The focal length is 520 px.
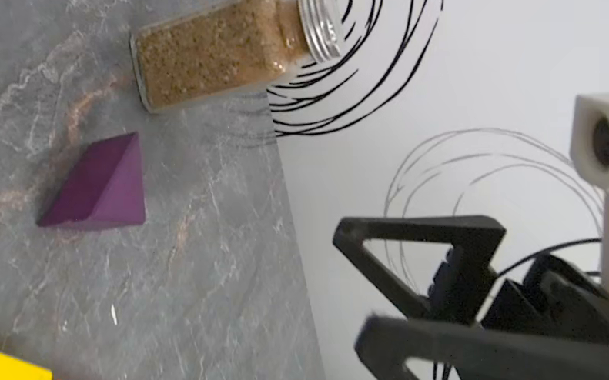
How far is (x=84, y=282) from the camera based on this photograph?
0.739 feet

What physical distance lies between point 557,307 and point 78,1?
0.25 meters

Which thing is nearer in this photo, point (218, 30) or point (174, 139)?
point (218, 30)

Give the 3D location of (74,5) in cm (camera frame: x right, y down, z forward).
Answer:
(-11.7, -8.9, 23.9)

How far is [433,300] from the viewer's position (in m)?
0.31

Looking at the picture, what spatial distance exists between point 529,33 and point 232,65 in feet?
1.26

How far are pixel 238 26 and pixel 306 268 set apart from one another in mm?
399

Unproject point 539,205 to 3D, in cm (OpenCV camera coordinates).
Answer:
(21.0, 0.8, 58.8)

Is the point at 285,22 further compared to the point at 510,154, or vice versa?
the point at 510,154

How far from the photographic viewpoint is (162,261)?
0.30 metres

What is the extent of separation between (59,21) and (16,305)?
0.420ft

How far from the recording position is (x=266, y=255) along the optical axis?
479 mm

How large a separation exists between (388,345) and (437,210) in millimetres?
423

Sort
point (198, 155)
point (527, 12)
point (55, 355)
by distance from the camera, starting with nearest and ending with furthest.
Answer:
point (55, 355)
point (198, 155)
point (527, 12)

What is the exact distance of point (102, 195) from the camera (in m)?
0.20

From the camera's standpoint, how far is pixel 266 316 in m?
0.45

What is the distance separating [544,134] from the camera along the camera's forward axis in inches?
22.71

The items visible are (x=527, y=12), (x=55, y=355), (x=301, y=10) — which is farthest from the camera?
(x=527, y=12)

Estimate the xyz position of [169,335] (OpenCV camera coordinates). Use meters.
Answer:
(-0.077, 0.077, 0.296)

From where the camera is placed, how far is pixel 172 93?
0.29 m

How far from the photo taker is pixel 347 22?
0.59 m

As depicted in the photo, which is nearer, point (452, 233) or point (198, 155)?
point (452, 233)

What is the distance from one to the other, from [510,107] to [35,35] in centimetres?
48.3
